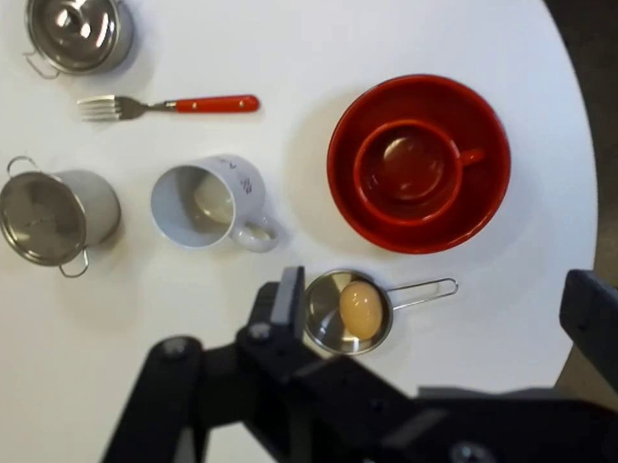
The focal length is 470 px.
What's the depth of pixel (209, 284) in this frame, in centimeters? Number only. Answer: 55.4
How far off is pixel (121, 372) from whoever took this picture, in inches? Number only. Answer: 24.0
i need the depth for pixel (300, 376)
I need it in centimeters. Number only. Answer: 9.4
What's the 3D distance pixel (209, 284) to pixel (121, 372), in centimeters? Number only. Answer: 17.5
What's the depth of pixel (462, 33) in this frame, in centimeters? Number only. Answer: 43.5
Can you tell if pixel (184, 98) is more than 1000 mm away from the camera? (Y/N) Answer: N
